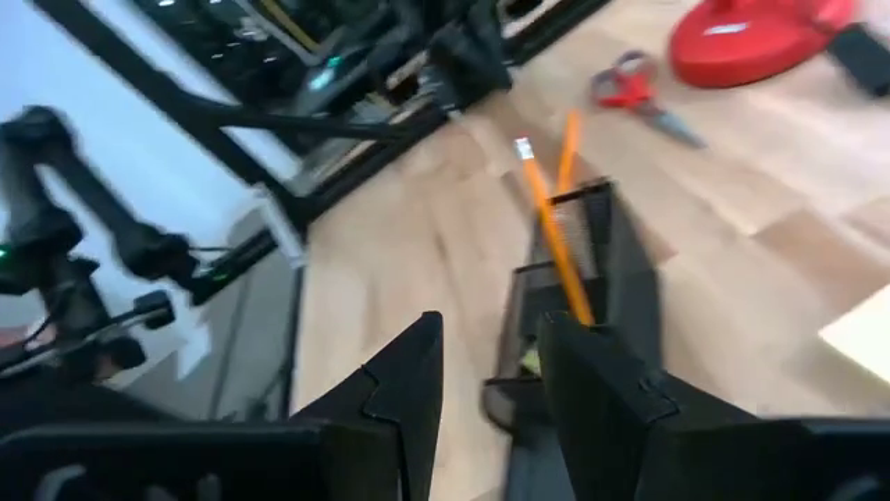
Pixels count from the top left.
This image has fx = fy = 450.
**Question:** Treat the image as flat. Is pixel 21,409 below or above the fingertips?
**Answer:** Below

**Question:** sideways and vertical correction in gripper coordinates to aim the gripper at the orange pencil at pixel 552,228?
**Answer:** Right: 5.4 centimeters, down: 3.4 centimeters

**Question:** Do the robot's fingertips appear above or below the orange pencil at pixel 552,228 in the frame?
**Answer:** Below

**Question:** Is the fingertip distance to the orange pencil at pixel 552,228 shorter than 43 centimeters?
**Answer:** Yep

